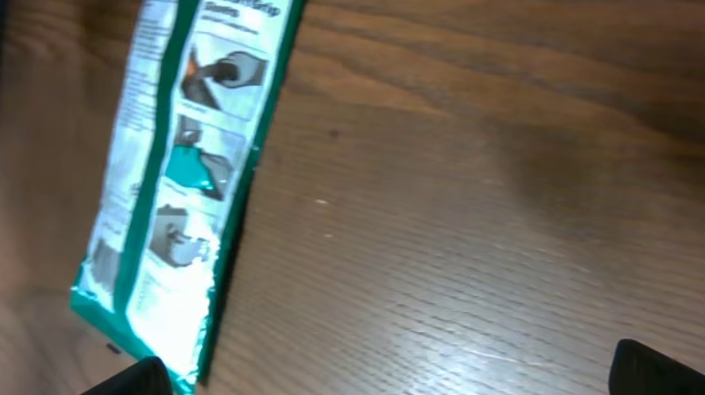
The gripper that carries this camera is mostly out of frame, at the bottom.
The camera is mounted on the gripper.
how much sideways and how much vertical for the gripper to target the packet at x=213, y=34
a. right 9 cm, up 7 cm b. left 9 cm, down 7 cm c. left 9 cm, up 7 cm d. right 9 cm, down 7 cm
c. left 9 cm, up 7 cm
how far forward must the claw go to be level with the packet at x=213, y=34
a. 19 cm b. 38 cm
a. 19 cm
